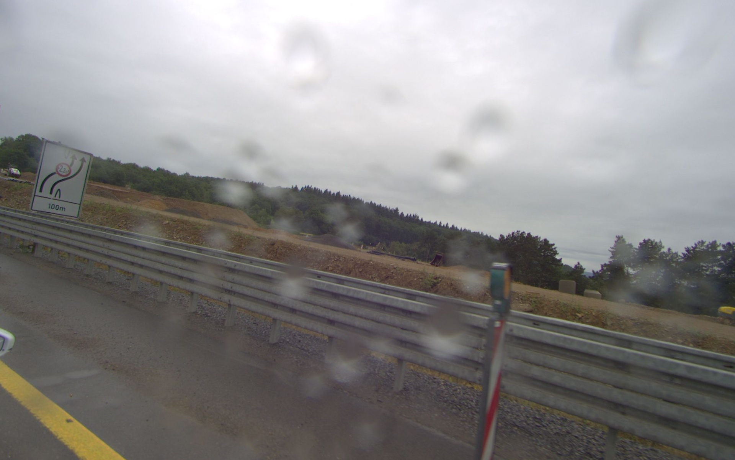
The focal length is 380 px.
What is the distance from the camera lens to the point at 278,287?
5165mm

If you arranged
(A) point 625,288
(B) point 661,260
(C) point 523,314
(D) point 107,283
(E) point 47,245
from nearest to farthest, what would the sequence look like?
(C) point 523,314
(D) point 107,283
(E) point 47,245
(B) point 661,260
(A) point 625,288

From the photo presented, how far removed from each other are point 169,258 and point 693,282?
81.0 meters

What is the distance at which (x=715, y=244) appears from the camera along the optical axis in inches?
2519

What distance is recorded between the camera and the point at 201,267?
20.0ft

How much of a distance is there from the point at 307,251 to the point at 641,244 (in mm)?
77961

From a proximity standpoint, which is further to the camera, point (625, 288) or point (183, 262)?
point (625, 288)

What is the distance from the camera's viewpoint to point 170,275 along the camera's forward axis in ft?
21.9

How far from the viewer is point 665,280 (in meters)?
67.8

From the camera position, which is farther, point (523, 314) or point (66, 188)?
point (66, 188)

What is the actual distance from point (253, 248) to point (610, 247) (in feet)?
258

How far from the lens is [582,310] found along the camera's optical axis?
10.2 m

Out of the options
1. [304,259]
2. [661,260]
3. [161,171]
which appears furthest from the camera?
[661,260]

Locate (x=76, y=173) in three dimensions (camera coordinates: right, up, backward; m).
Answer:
(-8.92, 1.96, -11.51)

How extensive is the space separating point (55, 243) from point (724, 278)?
8495 cm

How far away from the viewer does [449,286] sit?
12.1m

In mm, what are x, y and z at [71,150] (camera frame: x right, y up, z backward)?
(-8925, 2594, -11320)

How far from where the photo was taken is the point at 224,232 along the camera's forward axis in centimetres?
1915

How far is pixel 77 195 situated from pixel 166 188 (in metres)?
2.44

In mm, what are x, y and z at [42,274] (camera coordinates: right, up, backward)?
(-6908, -699, -7980)

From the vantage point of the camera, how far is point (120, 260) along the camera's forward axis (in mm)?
7681

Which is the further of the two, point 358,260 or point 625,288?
point 625,288

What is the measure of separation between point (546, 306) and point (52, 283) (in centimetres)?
1142
